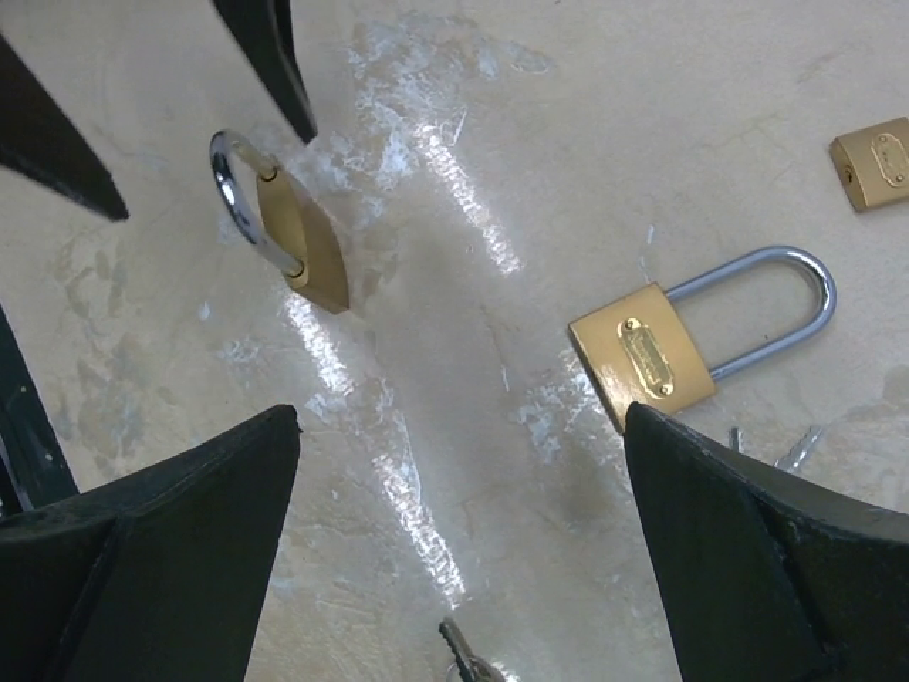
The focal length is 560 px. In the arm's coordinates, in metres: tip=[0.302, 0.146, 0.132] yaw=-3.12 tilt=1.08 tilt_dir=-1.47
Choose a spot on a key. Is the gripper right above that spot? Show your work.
Key: pixel (452, 632)
Going straight down, the gripper lands at: (500, 437)
Gap right in the image ~ -0.024 m
Gap up in the image ~ -0.089 m
Image right, in the arm's axes = (cos(yaw), sin(yaw)) = (cos(-3.12), sin(-3.12)) = (-1.000, -0.022)
Image up, in the arm's axes = (-sin(yaw), cos(yaw)) = (0.022, -1.000)
Move = gap right * image right + gap up * image up = -0.024 * (-1.000, -0.022) + (-0.089) * (0.022, -1.000) = (0.022, 0.090) m
Target = tip + move = (0.302, 0.146) + (0.022, 0.090) = (0.324, 0.236) m
Length of the move = sqrt(0.022**2 + 0.090**2) = 0.093 m
Lined up (within 0.02 m)? 0.093 >= 0.02, so no
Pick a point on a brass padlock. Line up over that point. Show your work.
Brass padlock: pixel (869, 157)
Going straight down, the gripper lands at: (500, 437)
Gap right in the image ~ 0.171 m
Gap up in the image ~ 0.123 m
Image right, in the arm's axes = (cos(yaw), sin(yaw)) = (cos(-3.12), sin(-3.12)) = (-1.000, -0.022)
Image up, in the arm's axes = (-sin(yaw), cos(yaw)) = (0.022, -1.000)
Move = gap right * image right + gap up * image up = 0.171 * (-1.000, -0.022) + 0.123 * (0.022, -1.000) = (-0.168, -0.127) m
Target = tip + move = (0.302, 0.146) + (-0.168, -0.127) = (0.134, 0.019) m
Length of the move = sqrt((-0.168)**2 + (-0.127)**2) = 0.211 m
Already lined up (within 0.02 m)? 0.211 >= 0.02, so no
